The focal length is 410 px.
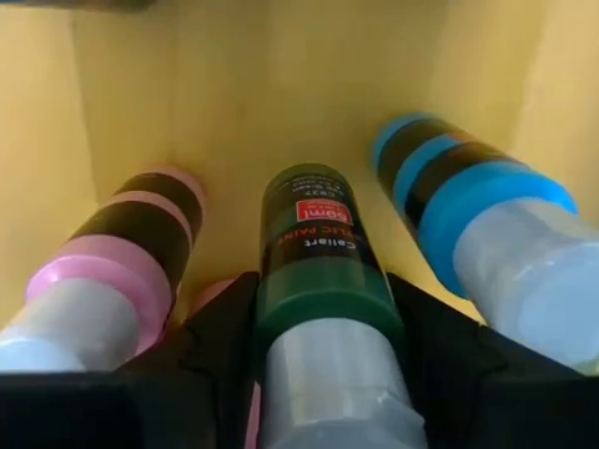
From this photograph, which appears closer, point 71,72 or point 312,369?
point 312,369

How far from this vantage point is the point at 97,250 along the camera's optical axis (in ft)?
0.316

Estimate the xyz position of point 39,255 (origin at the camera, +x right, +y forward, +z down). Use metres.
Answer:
(-0.117, 0.176, 0.014)

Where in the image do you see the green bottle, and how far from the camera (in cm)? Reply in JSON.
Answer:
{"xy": [322, 237], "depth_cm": 9.5}

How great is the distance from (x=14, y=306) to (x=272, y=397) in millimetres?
179

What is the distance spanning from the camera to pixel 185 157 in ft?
0.524

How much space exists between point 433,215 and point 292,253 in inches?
1.38

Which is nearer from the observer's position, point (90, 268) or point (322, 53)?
point (90, 268)

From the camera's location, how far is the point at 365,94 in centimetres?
15.2

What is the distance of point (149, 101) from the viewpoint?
150 mm

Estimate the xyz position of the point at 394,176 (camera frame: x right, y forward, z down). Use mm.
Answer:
(30, 128, -15)

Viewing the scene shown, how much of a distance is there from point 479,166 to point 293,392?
0.067 m

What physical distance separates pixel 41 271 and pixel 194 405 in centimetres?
6.3

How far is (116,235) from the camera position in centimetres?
10.4

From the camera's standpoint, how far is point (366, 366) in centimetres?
6.7

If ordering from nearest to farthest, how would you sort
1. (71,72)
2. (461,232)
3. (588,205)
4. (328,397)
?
(328,397), (461,232), (71,72), (588,205)

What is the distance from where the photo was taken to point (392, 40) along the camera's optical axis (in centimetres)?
14.5

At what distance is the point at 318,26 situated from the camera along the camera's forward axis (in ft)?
0.465
